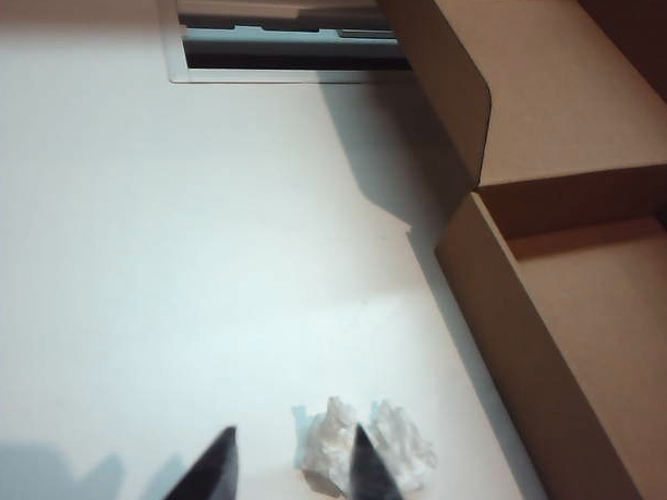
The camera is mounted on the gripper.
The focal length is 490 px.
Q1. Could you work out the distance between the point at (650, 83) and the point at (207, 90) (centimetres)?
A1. In the real scene, the point at (650, 83) and the point at (207, 90) are separated by 32.4 cm, point to point.

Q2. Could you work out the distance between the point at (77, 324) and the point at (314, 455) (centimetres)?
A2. In the real scene, the point at (77, 324) and the point at (314, 455) are separated by 13.1 cm, point to point.

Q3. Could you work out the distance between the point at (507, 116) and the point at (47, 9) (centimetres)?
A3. In the real scene, the point at (507, 116) and the point at (47, 9) are separated by 33.2 cm, point to point.

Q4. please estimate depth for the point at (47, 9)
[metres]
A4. From the lens, the point at (47, 9) is about 0.360 m away.

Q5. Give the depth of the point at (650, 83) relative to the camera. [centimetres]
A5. The point at (650, 83) is at a depth of 36.4 cm.

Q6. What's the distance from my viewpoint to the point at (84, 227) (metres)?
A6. In this image, the depth of the point at (84, 227) is roughly 0.275 m.

